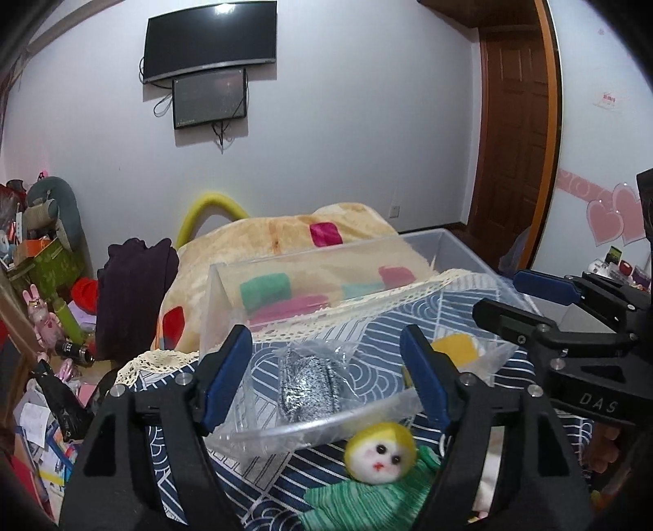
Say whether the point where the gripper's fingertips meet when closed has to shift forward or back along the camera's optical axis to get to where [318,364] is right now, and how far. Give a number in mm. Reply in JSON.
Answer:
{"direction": "forward", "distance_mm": 51}

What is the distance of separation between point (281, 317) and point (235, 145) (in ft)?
4.131

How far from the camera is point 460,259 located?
9.57 inches

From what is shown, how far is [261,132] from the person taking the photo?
1.220 meters

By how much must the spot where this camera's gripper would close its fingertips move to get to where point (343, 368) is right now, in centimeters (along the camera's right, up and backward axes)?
(1.4, -4.9, -5.8)

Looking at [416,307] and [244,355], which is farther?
[416,307]

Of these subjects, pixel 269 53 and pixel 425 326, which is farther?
pixel 269 53

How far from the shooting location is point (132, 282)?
20.01 inches

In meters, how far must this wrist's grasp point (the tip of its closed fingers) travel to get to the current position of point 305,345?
0.090

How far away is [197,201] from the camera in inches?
49.67

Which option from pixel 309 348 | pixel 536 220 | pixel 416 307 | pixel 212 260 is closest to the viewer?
pixel 309 348

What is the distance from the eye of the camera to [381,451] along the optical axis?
0.121 meters

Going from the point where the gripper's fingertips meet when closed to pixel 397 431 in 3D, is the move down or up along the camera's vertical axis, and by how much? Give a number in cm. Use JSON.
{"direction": "down", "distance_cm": 7.3}

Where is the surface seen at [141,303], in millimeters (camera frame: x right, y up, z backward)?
(-463, -98, -495)

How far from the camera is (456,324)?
0.243 m

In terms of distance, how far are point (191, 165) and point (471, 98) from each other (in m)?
2.218

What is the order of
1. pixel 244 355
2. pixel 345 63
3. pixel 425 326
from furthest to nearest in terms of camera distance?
pixel 345 63 > pixel 425 326 > pixel 244 355

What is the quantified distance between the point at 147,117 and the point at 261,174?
0.776 metres

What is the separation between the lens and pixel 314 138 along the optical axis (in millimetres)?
1347

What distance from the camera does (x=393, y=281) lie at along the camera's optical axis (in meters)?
0.285

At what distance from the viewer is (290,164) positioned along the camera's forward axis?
54.29 inches

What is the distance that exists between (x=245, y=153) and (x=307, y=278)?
1256 mm

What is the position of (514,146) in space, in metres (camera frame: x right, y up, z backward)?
(1.464, 0.921, -1.394)

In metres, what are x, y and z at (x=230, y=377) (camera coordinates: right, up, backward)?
(-0.037, -0.043, -0.084)

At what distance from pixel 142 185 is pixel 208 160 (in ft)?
1.386

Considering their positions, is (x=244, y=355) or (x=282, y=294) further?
(x=282, y=294)

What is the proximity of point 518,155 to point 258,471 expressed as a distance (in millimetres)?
2210
